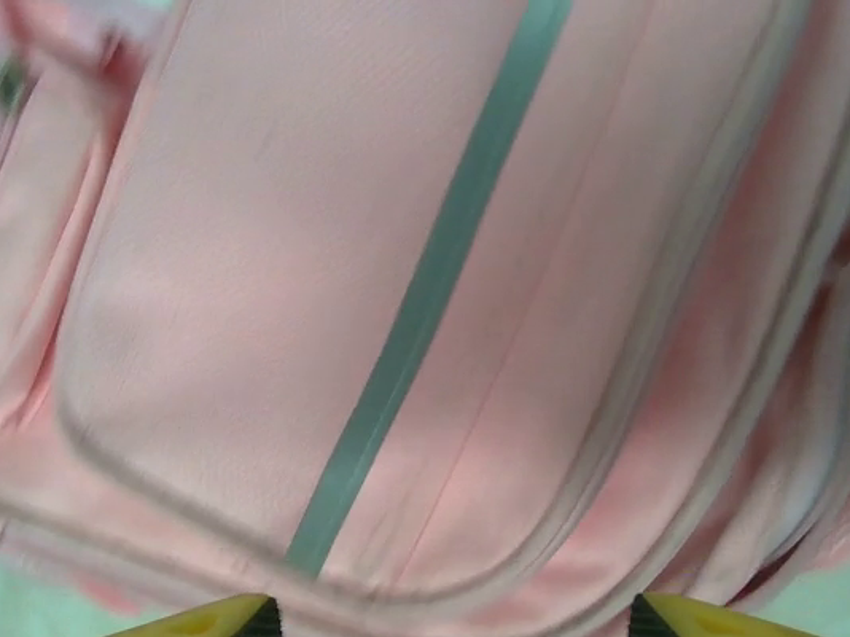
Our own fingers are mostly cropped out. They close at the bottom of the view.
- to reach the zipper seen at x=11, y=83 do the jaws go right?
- Nope.
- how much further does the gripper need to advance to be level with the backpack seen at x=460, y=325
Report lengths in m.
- 0.072 m.
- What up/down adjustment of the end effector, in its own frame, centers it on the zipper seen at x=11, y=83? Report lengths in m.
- 0.074 m up.
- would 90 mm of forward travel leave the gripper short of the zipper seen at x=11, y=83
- Yep.
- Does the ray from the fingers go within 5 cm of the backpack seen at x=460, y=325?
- Yep.
